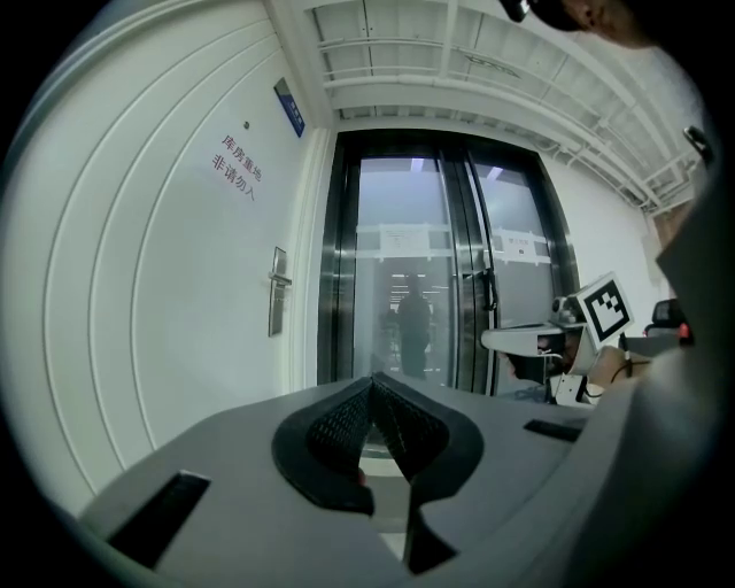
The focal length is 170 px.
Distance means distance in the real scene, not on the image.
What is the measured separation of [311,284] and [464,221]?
3.515 ft

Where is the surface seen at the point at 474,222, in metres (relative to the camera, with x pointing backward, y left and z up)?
(-1.039, -0.746, 0.502)

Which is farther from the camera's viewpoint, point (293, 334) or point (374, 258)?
point (374, 258)

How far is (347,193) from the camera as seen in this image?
1.171m

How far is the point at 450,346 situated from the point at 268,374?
1016mm

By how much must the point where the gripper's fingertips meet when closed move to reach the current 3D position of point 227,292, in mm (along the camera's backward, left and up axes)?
(-278, 380, 59)

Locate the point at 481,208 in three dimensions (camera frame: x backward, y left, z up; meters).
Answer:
(-1.001, -0.794, 0.598)

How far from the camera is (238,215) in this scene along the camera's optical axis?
15.62 inches

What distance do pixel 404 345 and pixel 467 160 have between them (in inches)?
59.13

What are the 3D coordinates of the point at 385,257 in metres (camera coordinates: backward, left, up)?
(-1.108, -0.115, 0.238)

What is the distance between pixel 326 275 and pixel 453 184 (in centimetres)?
112.6

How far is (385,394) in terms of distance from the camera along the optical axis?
0.090 meters

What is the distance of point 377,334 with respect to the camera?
106.9 cm

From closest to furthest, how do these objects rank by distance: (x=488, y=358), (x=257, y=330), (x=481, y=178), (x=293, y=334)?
(x=257, y=330) < (x=293, y=334) < (x=488, y=358) < (x=481, y=178)

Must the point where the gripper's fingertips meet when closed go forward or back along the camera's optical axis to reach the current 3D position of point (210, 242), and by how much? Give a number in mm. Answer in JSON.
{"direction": "forward", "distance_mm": 210}

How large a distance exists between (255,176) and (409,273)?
93.8 centimetres

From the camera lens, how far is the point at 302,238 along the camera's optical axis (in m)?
0.728

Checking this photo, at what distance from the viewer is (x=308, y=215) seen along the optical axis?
757mm

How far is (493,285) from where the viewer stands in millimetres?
936

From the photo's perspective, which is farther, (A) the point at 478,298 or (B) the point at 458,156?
(B) the point at 458,156

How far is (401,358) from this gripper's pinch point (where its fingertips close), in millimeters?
1019

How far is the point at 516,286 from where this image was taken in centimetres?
98.2

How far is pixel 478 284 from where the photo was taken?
3.298 ft

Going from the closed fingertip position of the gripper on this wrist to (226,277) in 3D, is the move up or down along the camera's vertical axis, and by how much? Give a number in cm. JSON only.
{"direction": "up", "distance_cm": 9.8}

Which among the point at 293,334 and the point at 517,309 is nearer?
the point at 293,334

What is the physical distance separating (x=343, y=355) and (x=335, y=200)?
1025 mm

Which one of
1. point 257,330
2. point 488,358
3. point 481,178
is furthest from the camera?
point 481,178
